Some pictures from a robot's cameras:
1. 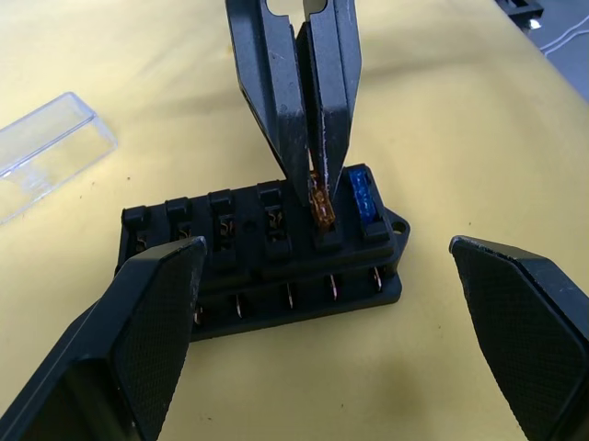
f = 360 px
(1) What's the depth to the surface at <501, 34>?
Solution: 20.3 cm.
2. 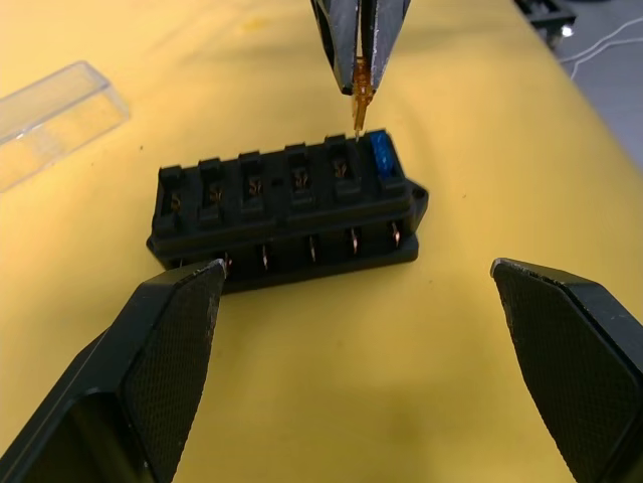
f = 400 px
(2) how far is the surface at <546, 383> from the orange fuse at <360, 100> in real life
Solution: 9.5 cm.
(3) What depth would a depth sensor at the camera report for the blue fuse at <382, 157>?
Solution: 12.9 cm.
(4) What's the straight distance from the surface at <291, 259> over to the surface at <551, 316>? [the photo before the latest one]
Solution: 7.1 cm.
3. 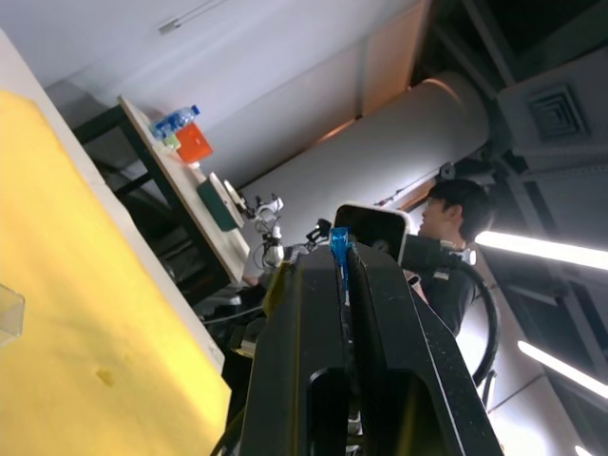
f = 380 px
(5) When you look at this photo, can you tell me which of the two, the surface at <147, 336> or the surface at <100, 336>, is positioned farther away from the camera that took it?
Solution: The surface at <147, 336>.
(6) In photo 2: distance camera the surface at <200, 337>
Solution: 8.5 cm.
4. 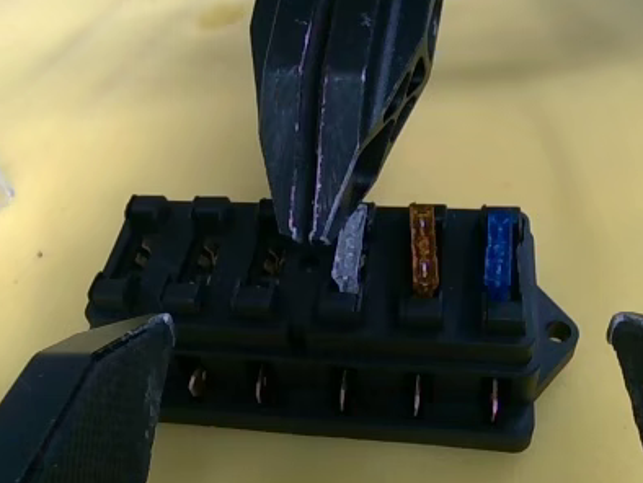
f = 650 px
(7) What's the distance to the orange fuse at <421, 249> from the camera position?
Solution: 12.6 cm.
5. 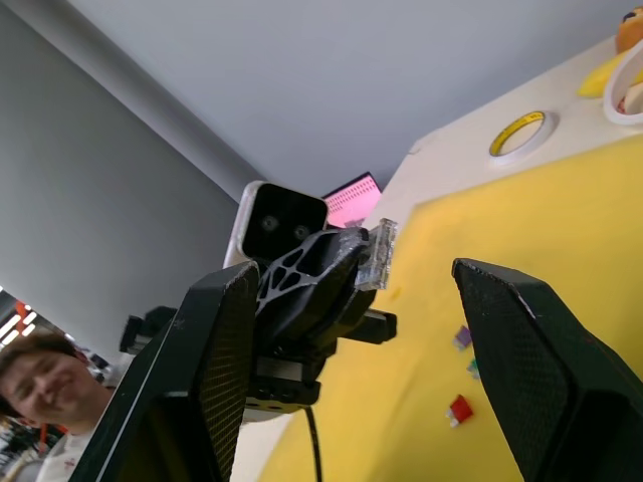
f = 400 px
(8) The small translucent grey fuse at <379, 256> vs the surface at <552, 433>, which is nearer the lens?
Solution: The surface at <552, 433>.
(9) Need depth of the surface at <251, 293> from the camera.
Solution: 9.5 cm.
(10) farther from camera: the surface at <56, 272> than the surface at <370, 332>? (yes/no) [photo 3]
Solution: Yes.
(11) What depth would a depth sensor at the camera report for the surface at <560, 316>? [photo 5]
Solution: 6.9 cm.
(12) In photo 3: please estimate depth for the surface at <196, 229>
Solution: 116.7 cm.
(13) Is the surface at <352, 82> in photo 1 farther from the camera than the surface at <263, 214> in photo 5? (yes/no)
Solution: No.
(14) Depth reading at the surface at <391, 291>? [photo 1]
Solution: 12.3 cm.
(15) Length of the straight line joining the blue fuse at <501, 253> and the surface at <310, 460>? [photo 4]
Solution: 5.9 cm.
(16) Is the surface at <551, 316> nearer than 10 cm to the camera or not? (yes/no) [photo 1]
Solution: Yes.
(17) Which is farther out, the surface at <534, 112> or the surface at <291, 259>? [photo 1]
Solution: The surface at <534, 112>.
